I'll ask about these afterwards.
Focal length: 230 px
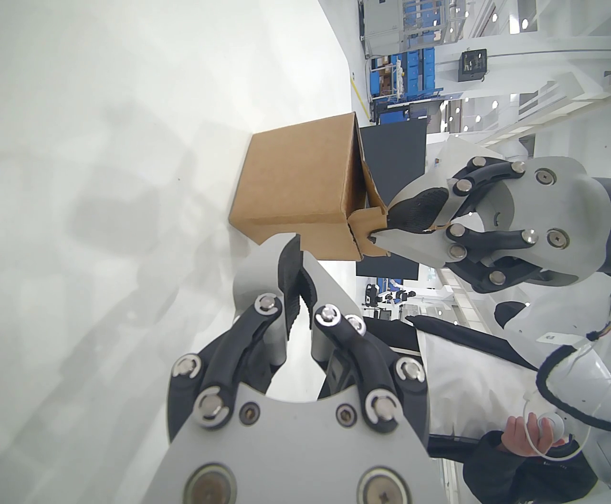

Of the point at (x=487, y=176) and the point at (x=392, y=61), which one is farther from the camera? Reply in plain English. Looks like the point at (x=392, y=61).
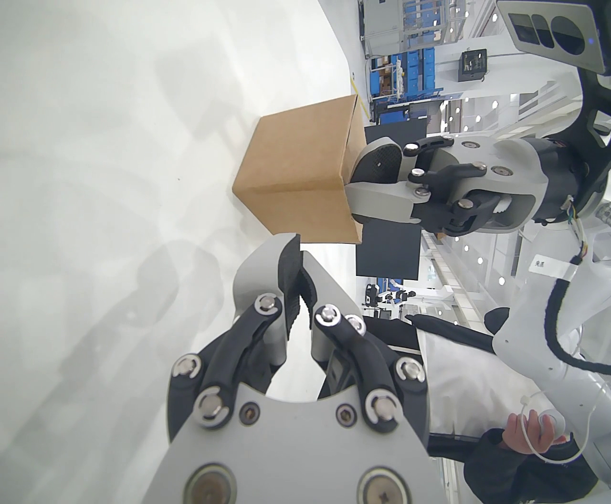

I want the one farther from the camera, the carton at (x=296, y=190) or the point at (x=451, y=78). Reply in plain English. I think the point at (x=451, y=78).
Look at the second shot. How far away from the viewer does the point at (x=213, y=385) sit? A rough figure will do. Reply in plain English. 61 mm or so.
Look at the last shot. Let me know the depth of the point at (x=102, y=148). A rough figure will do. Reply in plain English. Roughly 92 mm.
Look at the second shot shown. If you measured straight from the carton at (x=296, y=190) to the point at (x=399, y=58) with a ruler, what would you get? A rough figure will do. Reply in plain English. That's roughly 7551 mm.
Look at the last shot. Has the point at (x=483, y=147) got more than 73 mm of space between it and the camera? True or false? True
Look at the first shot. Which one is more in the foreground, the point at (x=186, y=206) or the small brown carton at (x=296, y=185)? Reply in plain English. the point at (x=186, y=206)
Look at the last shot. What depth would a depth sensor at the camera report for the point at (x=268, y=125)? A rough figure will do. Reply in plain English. I'd say 184 mm.
